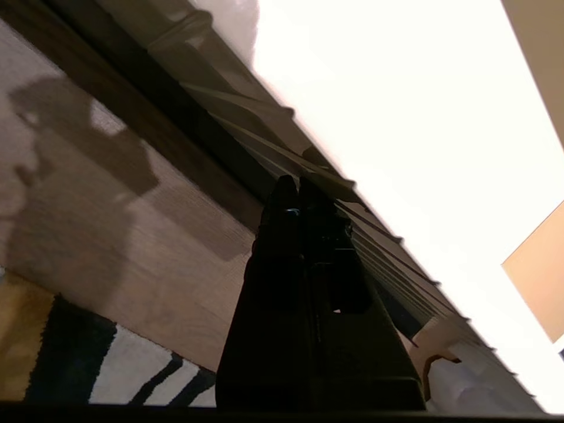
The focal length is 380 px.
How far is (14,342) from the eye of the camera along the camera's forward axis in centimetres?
46.8

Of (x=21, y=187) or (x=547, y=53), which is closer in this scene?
(x=547, y=53)

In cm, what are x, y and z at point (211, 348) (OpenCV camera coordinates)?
(-11.4, 21.8, 59.3)

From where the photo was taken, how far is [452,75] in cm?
22.2

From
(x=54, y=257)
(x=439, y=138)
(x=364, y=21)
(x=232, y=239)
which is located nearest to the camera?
(x=364, y=21)

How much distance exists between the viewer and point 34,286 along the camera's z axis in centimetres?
45.8

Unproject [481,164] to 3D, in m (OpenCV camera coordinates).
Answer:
(0.130, -0.031, 0.255)

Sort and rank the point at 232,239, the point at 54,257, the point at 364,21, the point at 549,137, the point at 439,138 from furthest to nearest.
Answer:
the point at 232,239 → the point at 54,257 → the point at 549,137 → the point at 439,138 → the point at 364,21

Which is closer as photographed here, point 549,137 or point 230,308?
point 549,137

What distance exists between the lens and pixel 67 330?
490 mm

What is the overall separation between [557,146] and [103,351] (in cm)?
56.8

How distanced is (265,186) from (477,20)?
35.6 centimetres

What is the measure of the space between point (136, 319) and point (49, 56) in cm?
35.1

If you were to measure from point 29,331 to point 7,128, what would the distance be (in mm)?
260

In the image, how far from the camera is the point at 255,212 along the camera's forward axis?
1.802 ft

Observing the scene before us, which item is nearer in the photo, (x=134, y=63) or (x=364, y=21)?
(x=364, y=21)

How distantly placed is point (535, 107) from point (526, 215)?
0.278 ft

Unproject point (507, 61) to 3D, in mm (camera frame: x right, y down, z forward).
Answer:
(139, -93, 240)

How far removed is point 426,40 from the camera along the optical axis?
0.208 meters

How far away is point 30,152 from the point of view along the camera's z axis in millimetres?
411

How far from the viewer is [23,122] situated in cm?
40.0

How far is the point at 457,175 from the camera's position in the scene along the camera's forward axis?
0.819 feet

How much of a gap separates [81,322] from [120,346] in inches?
2.68
